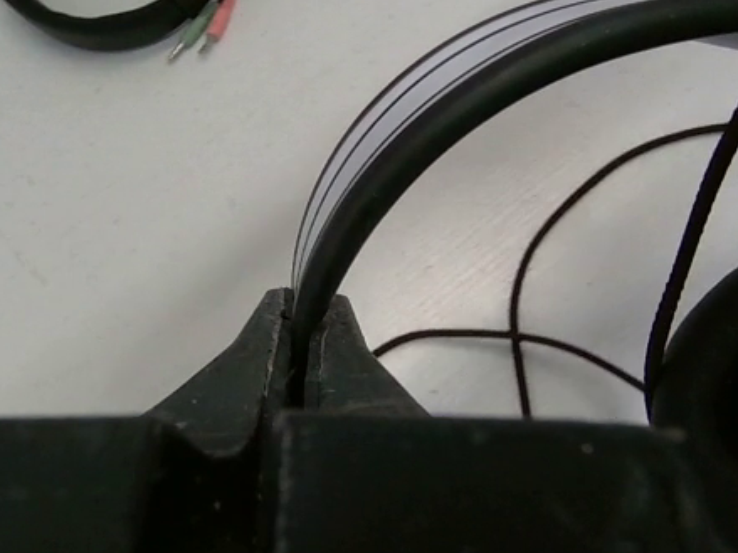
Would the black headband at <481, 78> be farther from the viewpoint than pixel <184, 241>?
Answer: No
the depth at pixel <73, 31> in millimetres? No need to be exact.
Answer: 373 millimeters.
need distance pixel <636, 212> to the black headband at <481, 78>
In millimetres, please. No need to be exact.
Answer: Just about 274 millimeters.
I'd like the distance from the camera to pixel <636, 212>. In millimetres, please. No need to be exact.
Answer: 347 millimeters, roughly.
